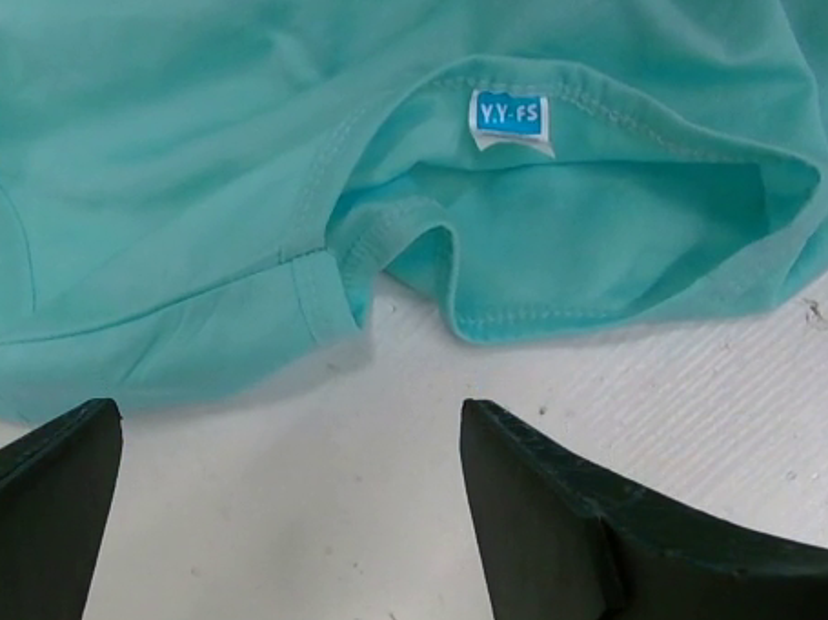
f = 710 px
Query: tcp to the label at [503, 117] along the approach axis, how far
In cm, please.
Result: About 11.8 centimeters.
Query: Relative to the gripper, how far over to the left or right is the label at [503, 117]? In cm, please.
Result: 6.8 centimeters to the right, roughly.
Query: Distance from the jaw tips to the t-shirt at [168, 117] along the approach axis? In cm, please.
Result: About 15.3 centimeters, forward only.
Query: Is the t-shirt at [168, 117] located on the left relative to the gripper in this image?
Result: yes
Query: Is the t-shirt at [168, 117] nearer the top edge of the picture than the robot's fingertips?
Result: Yes.
